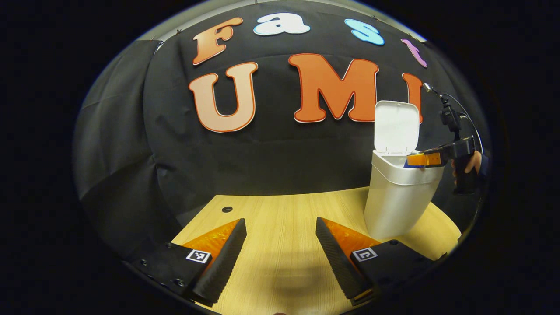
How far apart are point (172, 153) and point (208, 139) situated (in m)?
0.191

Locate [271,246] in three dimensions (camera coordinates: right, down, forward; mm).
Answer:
(-29, 312, 375)

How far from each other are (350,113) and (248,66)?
1.409ft

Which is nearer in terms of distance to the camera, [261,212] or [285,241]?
[285,241]

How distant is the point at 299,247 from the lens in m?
0.357

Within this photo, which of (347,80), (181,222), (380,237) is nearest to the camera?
(380,237)

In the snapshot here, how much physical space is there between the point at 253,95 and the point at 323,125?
0.287 metres

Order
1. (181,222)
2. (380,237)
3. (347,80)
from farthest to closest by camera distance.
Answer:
1. (181,222)
2. (347,80)
3. (380,237)

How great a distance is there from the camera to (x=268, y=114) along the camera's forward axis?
482mm

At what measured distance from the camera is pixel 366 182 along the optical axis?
1.923 ft

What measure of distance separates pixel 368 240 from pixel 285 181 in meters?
0.529

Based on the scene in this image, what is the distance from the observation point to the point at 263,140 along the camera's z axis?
1.737ft

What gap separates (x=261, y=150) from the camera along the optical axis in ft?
1.798

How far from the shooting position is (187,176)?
0.583 meters

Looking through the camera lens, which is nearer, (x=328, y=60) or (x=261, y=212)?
(x=328, y=60)

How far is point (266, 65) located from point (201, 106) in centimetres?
31.1

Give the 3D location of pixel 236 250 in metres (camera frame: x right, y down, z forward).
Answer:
(-0.040, 0.094, 0.100)

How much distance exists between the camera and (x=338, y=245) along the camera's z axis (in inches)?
3.34

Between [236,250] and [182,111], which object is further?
[182,111]

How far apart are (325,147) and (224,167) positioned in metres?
0.443

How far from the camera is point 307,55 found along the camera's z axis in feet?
1.199

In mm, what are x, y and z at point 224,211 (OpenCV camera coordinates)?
(-255, 266, 571)

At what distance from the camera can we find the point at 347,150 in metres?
0.524
